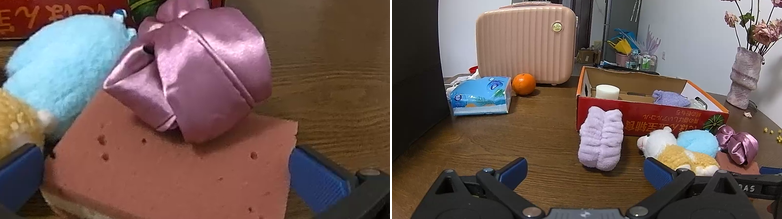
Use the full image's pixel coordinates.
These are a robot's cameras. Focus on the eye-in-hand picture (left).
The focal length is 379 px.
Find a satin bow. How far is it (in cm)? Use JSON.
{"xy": [196, 68], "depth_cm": 13.4}
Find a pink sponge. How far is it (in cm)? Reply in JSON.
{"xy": [166, 180], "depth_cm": 12.9}
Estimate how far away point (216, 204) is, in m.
0.12
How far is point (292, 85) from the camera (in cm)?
24.7
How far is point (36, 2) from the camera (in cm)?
24.9
